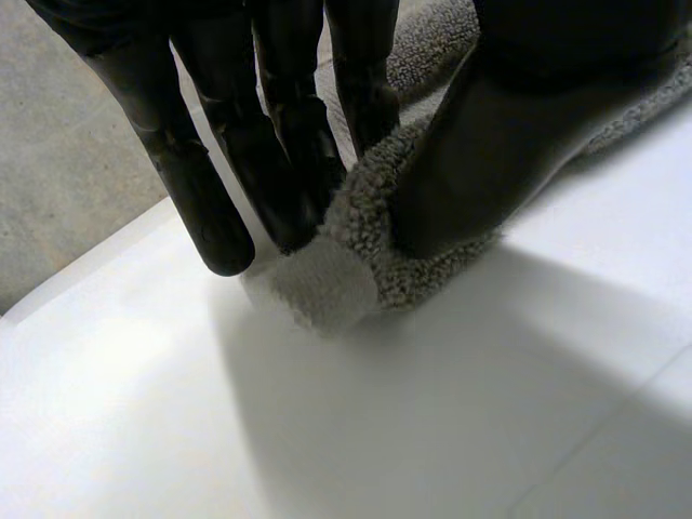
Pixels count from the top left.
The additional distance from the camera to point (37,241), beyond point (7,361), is 0.17 metres.
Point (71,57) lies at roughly 0.46 metres from the camera.
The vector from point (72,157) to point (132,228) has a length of 0.11 metres.
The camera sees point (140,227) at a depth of 0.48 metres.
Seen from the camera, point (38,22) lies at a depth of 0.44 metres.
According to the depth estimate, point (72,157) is 0.49 metres from the camera.
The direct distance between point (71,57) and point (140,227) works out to 0.20 metres.
